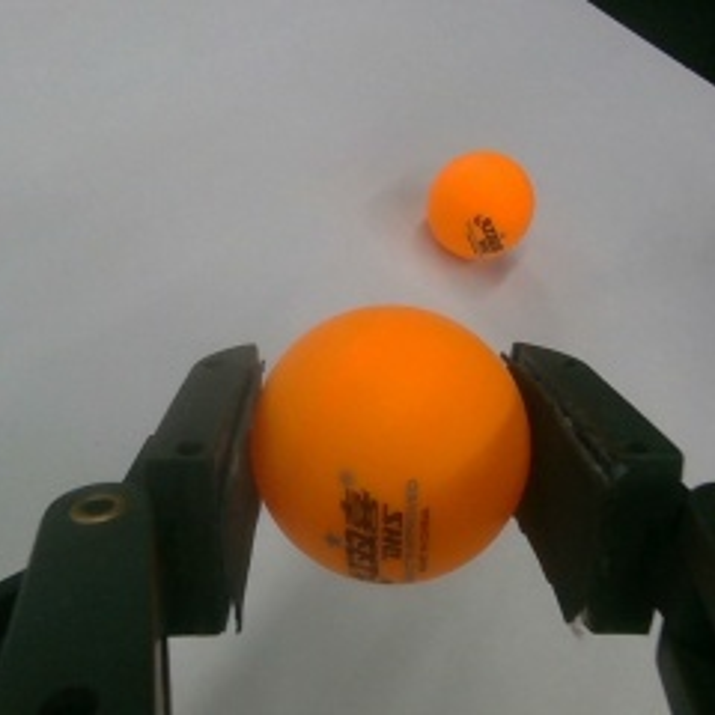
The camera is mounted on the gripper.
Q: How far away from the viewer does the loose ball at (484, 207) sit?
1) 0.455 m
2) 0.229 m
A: 2
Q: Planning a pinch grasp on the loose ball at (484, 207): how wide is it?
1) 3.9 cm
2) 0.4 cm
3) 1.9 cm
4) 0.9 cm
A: 1
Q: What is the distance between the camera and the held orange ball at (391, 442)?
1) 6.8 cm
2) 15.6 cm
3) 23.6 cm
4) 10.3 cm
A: 1
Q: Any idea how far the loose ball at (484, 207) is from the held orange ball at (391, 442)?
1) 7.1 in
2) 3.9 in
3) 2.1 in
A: 1
